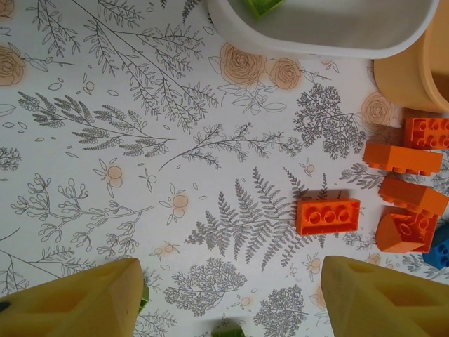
Which side of the image, left or right, is farther from the orange brick @ <320, 217>? -> Left.
Relative to the orange brick @ <320, 217>, is a leftward gripper move in the camera view a move toward or away from it? -> Away from.
Which way does the white container @ <303, 28> travel if it's shoved inward, toward the photo's middle, right or left? -> Left.
Gust hitting the white container @ <303, 28> on its centre-facing side: would it move right or left in the photo? -> Right.
